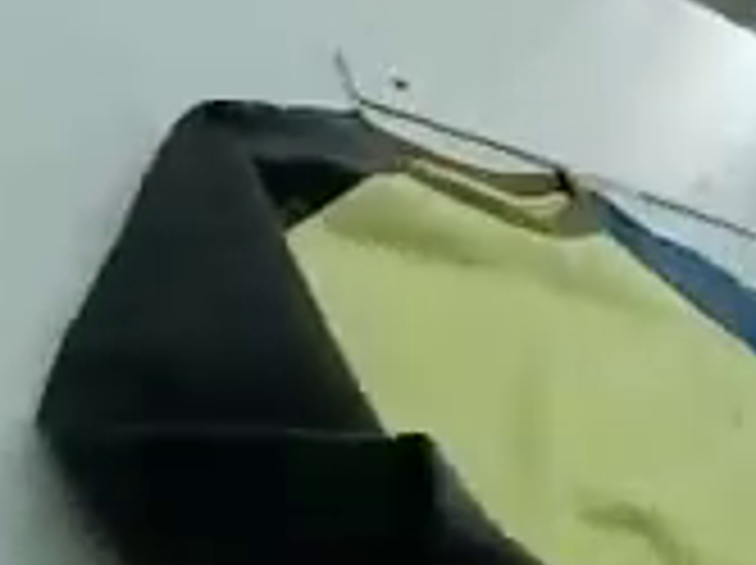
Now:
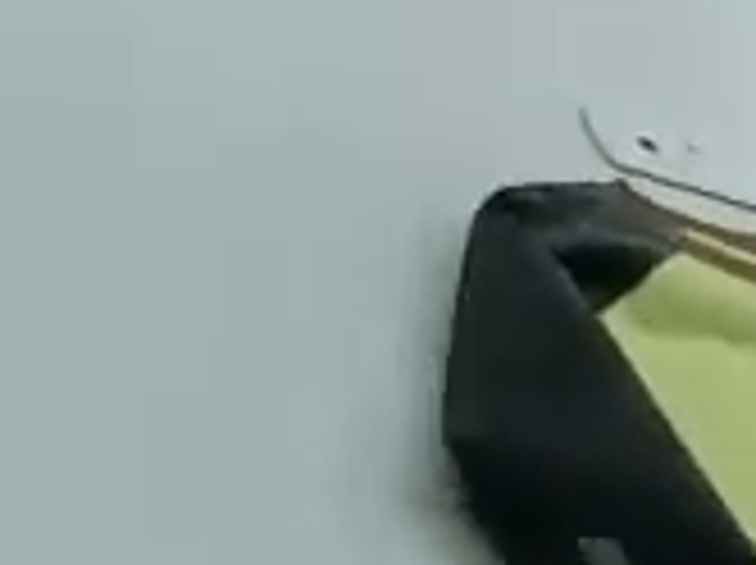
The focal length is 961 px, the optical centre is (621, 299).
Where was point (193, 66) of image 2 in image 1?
out of view
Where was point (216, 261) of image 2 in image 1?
out of view
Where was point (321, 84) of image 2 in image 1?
[83, 13]
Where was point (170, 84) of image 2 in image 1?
out of view
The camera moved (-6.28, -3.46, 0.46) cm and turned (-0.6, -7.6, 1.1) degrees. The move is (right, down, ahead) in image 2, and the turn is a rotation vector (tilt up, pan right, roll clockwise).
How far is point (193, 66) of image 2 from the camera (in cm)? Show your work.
Match in image 1: out of view, so can't triangulate
Depth by eye ≈ 34.7 cm
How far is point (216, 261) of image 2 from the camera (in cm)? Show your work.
Match in image 1: out of view, so can't triangulate
Depth by eye ≈ 27.3 cm
